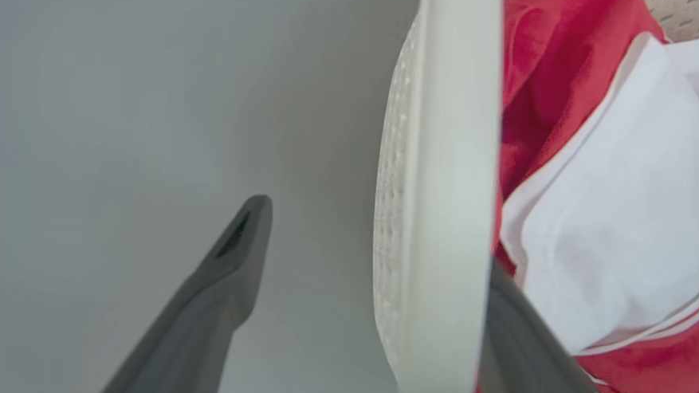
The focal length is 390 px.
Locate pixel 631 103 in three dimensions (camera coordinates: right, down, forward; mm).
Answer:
(95, -32, 131)

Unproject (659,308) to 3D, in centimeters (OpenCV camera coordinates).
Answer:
(12.1, 4.4, 15.3)

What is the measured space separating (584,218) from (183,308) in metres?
0.135

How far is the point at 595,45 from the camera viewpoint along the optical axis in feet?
0.421

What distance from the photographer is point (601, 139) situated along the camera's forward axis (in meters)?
0.132

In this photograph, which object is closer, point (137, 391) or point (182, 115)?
point (137, 391)

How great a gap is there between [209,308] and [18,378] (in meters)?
0.204

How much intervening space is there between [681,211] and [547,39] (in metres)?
0.089

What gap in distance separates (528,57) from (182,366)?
0.440 feet

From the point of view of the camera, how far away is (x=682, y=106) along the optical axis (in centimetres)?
14.2

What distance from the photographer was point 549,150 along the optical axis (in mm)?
131

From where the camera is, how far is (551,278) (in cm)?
14.0

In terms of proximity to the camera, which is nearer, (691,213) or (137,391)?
(137,391)

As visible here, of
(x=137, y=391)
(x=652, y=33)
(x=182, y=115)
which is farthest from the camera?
(x=182, y=115)

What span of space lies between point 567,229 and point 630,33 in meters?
0.069

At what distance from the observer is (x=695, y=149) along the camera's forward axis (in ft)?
0.492

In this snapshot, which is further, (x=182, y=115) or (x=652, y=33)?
(x=182, y=115)

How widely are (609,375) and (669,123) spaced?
0.106m

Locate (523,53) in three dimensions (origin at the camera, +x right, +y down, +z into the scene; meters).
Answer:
(0.059, -0.049, 0.132)

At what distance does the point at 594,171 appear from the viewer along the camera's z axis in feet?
0.448

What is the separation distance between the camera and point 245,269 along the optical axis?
8.0 centimetres

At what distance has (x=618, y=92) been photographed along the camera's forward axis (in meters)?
0.129

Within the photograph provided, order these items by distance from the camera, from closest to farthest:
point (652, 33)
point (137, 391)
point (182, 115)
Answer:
point (137, 391) → point (652, 33) → point (182, 115)
